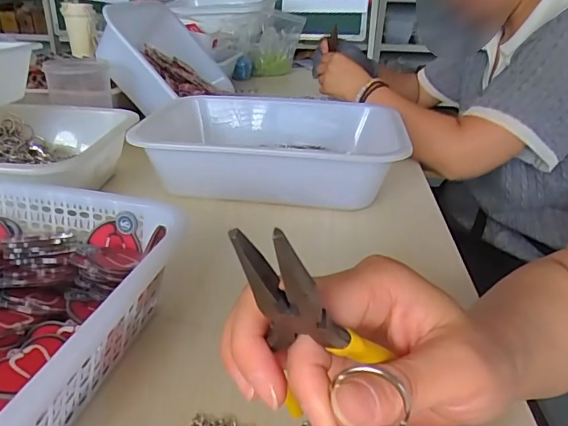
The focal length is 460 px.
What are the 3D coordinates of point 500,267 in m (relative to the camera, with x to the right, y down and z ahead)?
(0.373, 0.094, 0.823)

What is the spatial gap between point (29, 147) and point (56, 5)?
1.492m

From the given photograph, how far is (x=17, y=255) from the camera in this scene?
341 mm

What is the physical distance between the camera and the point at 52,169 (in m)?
0.444

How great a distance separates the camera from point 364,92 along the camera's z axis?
75.1cm

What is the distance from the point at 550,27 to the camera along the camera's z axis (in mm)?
673

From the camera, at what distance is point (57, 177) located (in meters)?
0.448

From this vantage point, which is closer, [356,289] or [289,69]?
[356,289]

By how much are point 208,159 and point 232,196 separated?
0.216 feet

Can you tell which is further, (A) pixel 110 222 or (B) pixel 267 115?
(B) pixel 267 115

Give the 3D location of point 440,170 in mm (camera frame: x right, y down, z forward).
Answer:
(212, -58, 641)

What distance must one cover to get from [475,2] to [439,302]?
42.23 inches

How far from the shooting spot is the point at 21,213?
1.291 ft

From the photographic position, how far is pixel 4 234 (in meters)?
0.379

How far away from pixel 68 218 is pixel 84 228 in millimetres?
16

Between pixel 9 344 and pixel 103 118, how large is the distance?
42.2 cm

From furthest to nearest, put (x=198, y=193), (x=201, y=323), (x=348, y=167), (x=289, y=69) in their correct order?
(x=289, y=69)
(x=198, y=193)
(x=348, y=167)
(x=201, y=323)

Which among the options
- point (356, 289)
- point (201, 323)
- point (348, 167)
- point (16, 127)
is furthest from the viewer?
point (16, 127)

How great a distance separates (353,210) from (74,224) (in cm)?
31.1

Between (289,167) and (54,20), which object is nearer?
(289,167)

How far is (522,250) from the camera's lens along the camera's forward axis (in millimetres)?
828

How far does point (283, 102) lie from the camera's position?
0.696m

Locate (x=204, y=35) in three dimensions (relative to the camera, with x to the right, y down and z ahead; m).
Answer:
(-0.188, -0.420, 1.074)
